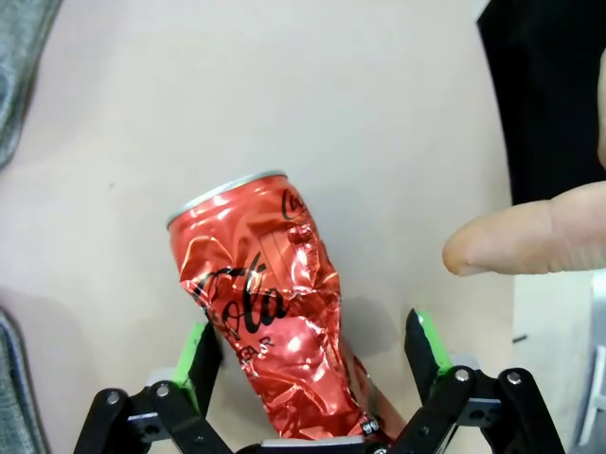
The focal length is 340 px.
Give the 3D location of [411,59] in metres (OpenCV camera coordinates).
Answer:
(0.061, -0.098, 0.166)

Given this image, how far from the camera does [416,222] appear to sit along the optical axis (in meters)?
0.157

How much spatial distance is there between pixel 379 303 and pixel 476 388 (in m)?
0.066

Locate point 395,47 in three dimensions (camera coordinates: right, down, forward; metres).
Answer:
(0.052, -0.105, 0.167)

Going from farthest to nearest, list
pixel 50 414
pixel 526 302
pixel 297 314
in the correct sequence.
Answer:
pixel 526 302 → pixel 50 414 → pixel 297 314

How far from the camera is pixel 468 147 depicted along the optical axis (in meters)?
0.162

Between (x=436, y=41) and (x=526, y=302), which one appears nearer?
(x=436, y=41)

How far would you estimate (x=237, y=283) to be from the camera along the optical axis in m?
0.105

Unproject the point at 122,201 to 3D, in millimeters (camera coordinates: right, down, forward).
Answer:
(-88, -17, 155)

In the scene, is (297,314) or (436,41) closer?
(297,314)

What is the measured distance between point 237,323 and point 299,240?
0.109ft

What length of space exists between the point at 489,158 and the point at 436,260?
0.211 feet

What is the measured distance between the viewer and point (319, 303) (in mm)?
107

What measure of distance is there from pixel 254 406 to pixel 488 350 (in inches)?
4.69

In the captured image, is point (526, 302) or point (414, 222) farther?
point (526, 302)

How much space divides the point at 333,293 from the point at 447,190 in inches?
3.53

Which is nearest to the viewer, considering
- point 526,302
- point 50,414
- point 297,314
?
point 297,314

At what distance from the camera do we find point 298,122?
0.527 feet

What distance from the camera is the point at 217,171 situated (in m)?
0.157

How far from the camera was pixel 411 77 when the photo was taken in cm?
16.5

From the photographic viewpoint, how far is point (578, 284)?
3.467 ft

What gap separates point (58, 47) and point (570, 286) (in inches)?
60.82

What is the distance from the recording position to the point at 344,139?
16.0 cm
